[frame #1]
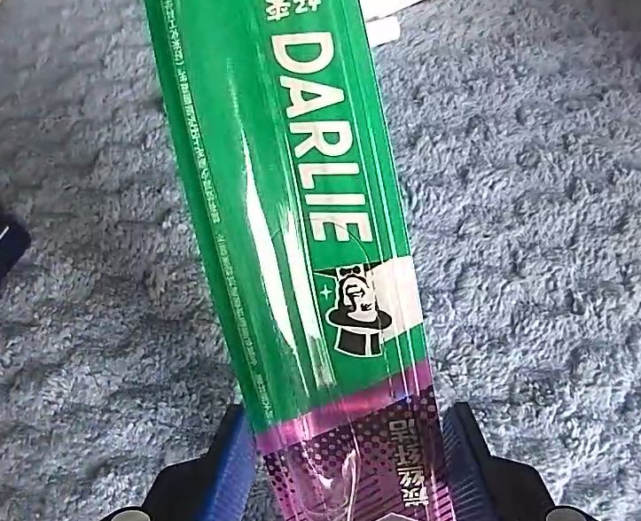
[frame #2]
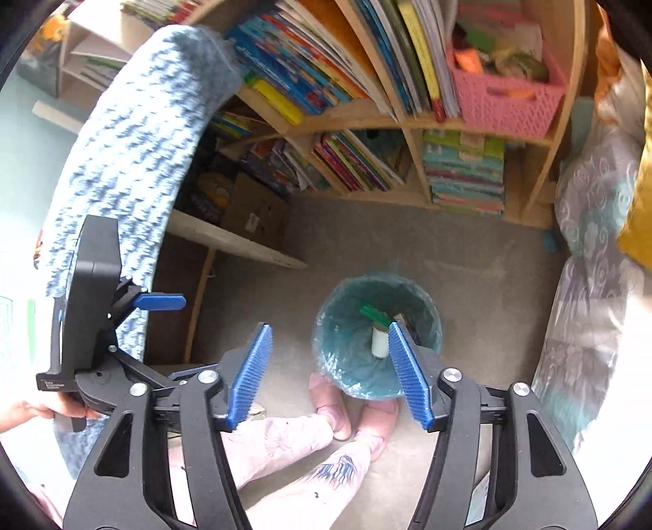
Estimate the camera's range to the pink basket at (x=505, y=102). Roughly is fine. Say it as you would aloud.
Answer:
Twenty centimetres.
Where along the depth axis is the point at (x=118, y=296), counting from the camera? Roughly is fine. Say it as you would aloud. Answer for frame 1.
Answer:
Nineteen centimetres.
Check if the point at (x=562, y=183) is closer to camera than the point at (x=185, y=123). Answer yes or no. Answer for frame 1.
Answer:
No.
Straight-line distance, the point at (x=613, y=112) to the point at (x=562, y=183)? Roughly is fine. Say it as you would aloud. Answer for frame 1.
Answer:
Six centimetres.
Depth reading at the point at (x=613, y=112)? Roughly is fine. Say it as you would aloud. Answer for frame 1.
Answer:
Twenty-three centimetres.
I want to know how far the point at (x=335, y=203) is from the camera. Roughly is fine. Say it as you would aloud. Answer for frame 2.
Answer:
Seventy-nine centimetres.
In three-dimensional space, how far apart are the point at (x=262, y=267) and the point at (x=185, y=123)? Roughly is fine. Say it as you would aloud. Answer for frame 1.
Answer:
Three centimetres.
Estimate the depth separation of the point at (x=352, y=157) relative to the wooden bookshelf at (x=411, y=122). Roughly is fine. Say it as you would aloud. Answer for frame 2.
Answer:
Twenty-four centimetres.
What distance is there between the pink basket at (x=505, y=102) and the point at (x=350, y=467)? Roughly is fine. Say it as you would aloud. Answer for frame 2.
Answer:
Sixty-seven centimetres.
